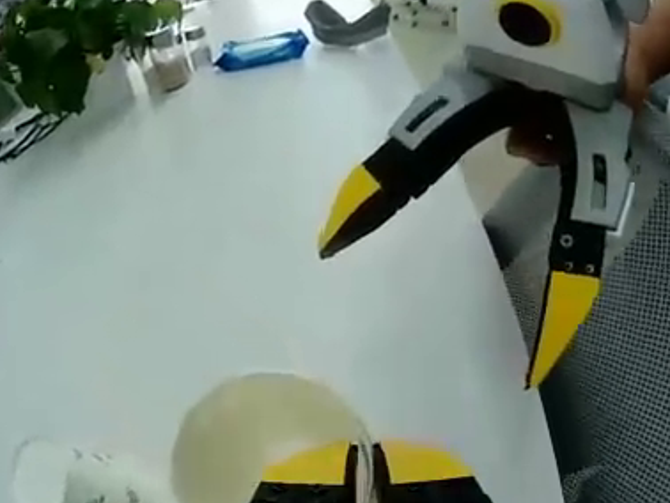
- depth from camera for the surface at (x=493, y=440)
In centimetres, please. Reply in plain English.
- Relative to the camera, the surface at (x=493, y=440) sits at a depth of 20.1 centimetres.
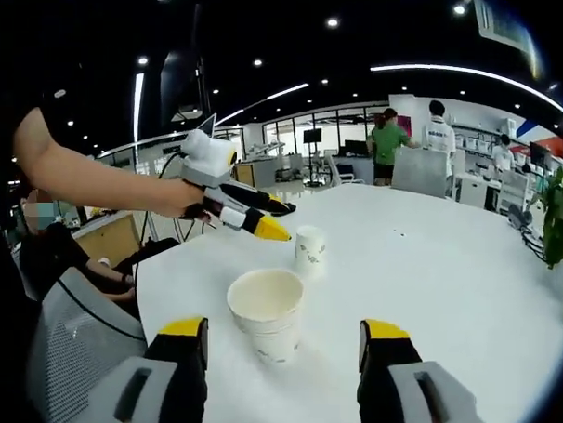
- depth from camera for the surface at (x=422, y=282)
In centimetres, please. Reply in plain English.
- Relative to the camera, the surface at (x=422, y=282) sits at a depth of 28.1 centimetres.
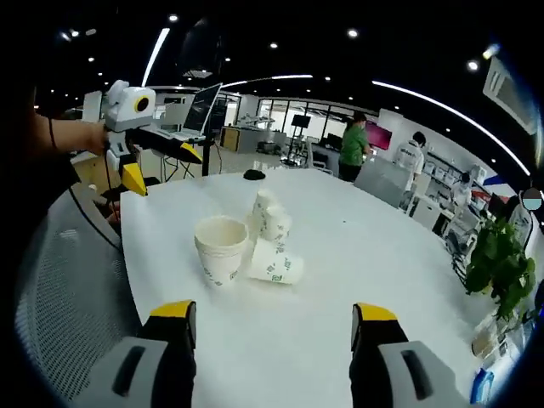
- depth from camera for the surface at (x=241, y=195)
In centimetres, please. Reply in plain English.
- Relative to the camera, the surface at (x=241, y=195) sits at a depth of 58.5 centimetres.
